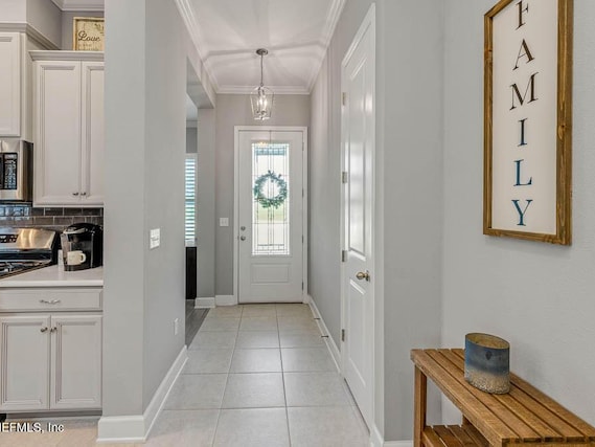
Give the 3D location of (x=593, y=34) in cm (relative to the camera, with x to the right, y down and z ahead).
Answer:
(80, -51, 95)

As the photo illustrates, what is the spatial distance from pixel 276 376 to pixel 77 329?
1.47 meters

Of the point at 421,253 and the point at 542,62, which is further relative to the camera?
the point at 421,253

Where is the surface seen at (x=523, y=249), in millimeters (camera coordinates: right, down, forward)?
(788, 91, 1217)

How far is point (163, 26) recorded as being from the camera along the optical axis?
229cm

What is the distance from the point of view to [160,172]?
2235mm

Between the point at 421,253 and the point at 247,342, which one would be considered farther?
the point at 247,342

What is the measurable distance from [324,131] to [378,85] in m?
1.81

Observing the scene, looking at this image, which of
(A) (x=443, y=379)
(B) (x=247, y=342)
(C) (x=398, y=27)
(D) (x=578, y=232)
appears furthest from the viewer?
(B) (x=247, y=342)

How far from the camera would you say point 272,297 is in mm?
4798

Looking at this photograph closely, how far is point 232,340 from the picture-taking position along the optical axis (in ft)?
11.1

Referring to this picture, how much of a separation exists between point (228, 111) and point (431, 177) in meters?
3.63

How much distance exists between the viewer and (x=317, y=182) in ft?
13.5

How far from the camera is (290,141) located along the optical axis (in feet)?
15.6

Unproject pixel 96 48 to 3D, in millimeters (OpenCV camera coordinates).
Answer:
(-1570, -1364, 2588)

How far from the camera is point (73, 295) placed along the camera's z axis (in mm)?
1978

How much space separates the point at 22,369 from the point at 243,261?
292 cm

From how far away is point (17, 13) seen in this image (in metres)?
2.35

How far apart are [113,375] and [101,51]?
7.53ft

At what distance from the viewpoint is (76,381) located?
6.53 feet

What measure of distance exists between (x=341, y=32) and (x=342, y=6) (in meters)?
0.19

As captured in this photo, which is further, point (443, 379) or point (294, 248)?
point (294, 248)

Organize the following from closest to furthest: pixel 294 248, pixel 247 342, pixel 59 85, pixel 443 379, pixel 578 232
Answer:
pixel 578 232 → pixel 443 379 → pixel 59 85 → pixel 247 342 → pixel 294 248
